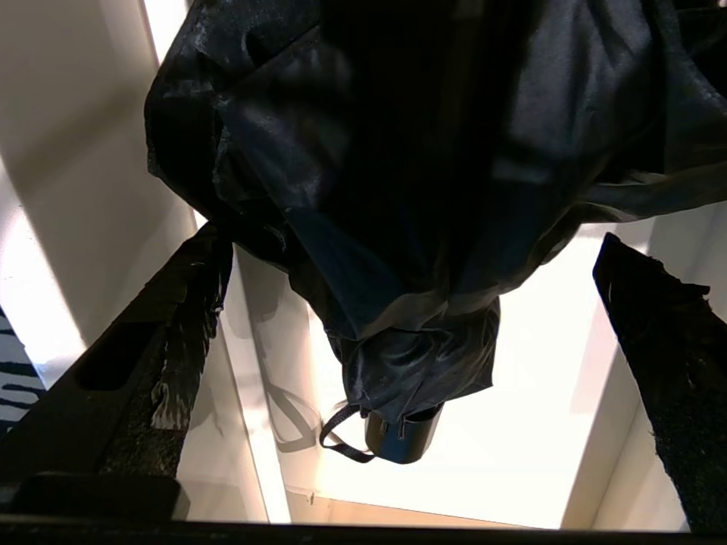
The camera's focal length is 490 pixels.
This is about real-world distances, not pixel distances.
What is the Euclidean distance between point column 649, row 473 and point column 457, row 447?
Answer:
Somewhere around 105 millimetres.
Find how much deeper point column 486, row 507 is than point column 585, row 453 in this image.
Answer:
It's 50 millimetres deeper.
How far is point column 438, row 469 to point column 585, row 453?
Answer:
My estimate is 92 millimetres.
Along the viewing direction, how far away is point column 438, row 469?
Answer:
316 millimetres, roughly.
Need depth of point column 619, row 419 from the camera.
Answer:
It's roughly 260 millimetres from the lens.
